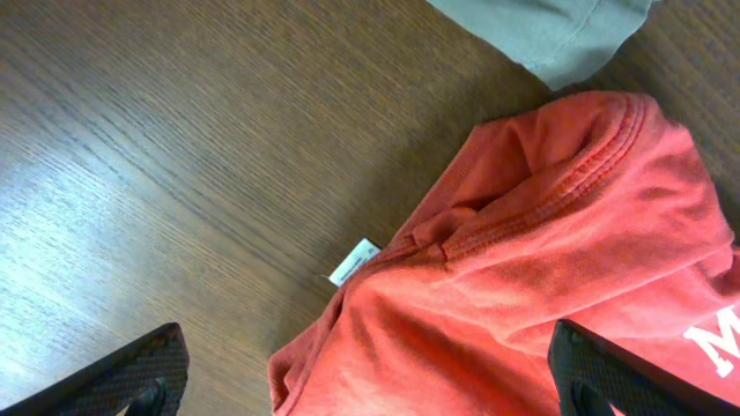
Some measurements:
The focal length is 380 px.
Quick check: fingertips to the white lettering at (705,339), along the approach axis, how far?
Roughly 71 millimetres ahead of the tips.

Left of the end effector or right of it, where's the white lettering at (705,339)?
Easy: right.

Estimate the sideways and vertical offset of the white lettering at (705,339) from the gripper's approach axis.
Move the gripper 172 millimetres to the right and 71 millimetres down.

